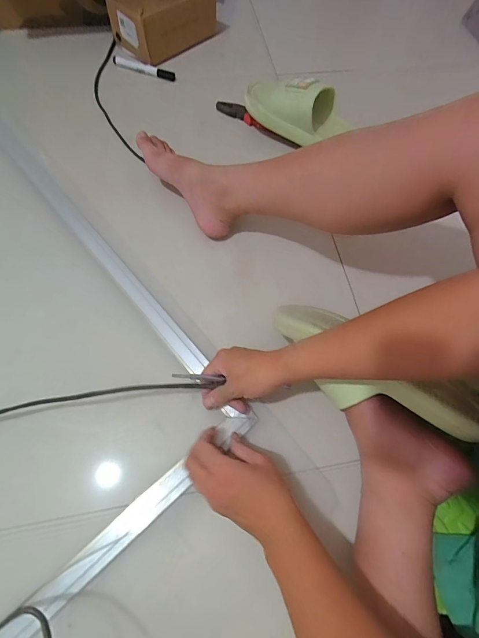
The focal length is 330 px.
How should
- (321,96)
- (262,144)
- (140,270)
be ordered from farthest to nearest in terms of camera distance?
1. (262,144)
2. (321,96)
3. (140,270)

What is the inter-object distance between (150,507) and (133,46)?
92.4 cm

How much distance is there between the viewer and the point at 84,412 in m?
0.433

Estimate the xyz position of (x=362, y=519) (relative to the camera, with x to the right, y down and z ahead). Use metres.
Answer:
(0.132, 0.216, 0.353)

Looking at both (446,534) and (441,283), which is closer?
(441,283)

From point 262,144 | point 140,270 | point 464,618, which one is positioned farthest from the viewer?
point 262,144

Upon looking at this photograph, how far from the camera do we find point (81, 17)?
2.613 feet

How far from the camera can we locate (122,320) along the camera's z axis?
0.484 metres

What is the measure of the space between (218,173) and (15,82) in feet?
1.901

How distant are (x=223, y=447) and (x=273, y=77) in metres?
0.815

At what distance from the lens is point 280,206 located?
46.2 centimetres

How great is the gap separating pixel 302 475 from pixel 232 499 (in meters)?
0.122

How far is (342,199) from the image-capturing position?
0.402 meters

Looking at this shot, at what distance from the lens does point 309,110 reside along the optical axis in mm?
585

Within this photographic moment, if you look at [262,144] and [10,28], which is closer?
[262,144]

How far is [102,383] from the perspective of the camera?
44.8 centimetres

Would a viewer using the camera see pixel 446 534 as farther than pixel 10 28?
No

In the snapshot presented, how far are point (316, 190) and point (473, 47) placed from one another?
29.61 inches

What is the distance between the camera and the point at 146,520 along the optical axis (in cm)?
38.2

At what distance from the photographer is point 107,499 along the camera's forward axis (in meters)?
0.392

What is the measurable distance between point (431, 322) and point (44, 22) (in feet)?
3.596

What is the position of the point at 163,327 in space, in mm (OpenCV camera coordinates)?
(-110, 12, 475)

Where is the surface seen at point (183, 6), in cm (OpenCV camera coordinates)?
(-12.1, -67.7, 71.0)
